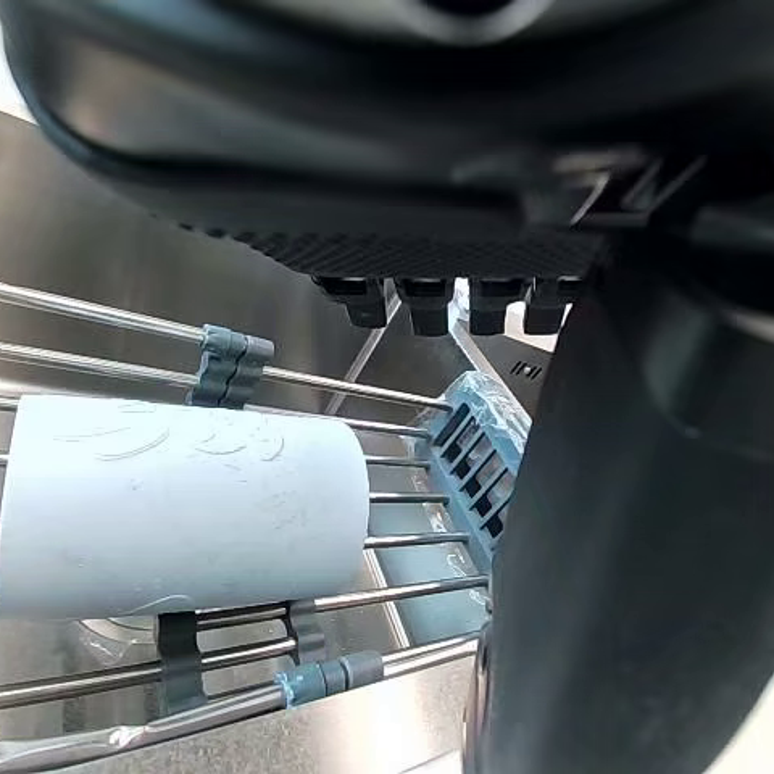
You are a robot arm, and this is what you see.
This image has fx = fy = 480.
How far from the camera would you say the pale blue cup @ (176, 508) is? about 172 millimetres
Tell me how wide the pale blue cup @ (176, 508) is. about 77 millimetres
